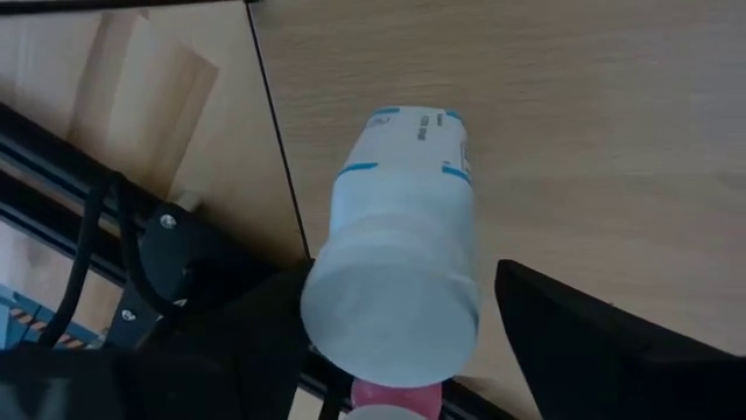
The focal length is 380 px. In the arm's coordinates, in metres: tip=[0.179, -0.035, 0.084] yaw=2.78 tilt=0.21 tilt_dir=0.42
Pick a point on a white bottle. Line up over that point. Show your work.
White bottle: at (396, 274)
Where the gripper would land: (410, 279)
Gap right in the picture ~ -0.002 m
Gap up in the picture ~ 0.020 m
Picture right, in the arm's axes = (cos(yaw), sin(yaw)) = (cos(2.78), sin(2.78)) = (-0.935, 0.354)
Picture up, in the arm's axes = (-sin(yaw), cos(yaw)) = (-0.354, -0.935)
Move = gap right * picture right + gap up * picture up = -0.002 * (-0.935, 0.354) + 0.020 * (-0.354, -0.935) = (-0.005, -0.019) m
New position = tip + move = (0.179, -0.035) + (-0.005, -0.019) = (0.174, -0.054) m
Length of the move = sqrt((-0.005)**2 + (-0.019)**2) = 0.01965 m
Lined up to begin with (within 0.02 m)? 0.01965 < 0.02, so yes
